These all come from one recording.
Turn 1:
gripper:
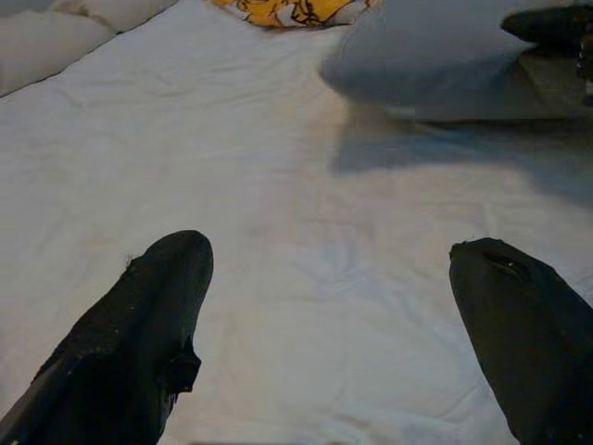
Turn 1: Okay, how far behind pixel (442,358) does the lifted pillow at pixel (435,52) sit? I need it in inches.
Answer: 3.3
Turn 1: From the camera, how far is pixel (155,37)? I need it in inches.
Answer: 34.7
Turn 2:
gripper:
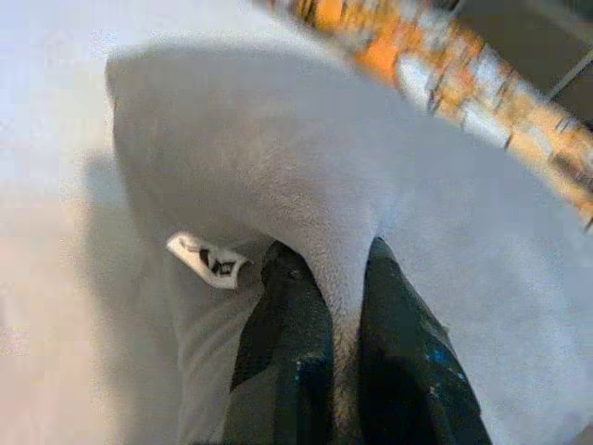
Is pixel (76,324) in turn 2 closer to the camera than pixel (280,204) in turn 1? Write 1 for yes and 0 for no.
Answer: 1
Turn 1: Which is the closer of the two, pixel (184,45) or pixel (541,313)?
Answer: pixel (541,313)
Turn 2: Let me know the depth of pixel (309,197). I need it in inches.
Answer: 3.1
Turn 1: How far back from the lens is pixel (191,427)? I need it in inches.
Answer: 12.0
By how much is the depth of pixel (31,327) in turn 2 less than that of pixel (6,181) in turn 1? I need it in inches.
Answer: 16.4
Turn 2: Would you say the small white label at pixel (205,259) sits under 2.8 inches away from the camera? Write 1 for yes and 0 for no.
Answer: 0
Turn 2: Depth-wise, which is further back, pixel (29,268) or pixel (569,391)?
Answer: pixel (29,268)
